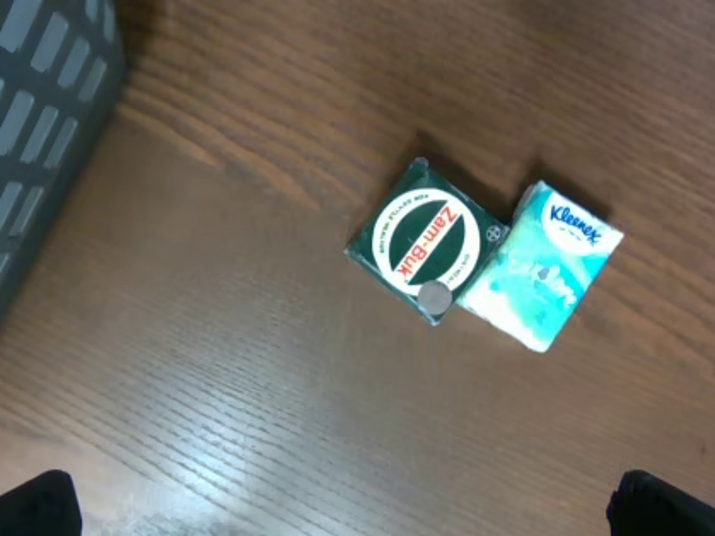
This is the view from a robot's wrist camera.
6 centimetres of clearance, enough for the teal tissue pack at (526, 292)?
yes
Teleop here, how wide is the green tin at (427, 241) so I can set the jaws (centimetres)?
5.9 centimetres
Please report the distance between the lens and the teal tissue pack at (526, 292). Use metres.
0.280 metres
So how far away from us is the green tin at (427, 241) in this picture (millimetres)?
285 millimetres
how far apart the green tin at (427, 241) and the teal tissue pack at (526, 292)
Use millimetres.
56 millimetres
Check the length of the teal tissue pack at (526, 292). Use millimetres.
73 millimetres
